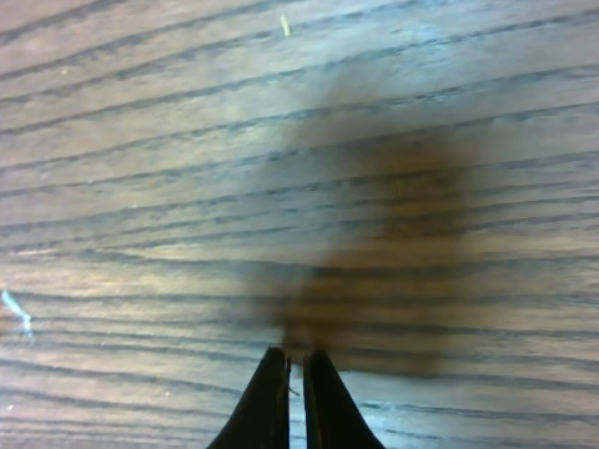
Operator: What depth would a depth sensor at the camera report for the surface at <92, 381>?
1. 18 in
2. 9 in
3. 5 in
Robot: 3
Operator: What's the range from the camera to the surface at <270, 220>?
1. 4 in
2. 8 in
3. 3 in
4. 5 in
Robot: 1
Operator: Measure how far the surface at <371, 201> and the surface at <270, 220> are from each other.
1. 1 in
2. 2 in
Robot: 1
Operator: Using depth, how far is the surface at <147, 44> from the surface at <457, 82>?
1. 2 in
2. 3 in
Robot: 2
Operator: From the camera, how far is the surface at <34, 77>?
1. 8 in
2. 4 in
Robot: 2
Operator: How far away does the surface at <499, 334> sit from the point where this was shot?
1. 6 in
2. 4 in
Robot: 2
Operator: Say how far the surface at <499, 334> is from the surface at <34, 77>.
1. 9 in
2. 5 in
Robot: 2
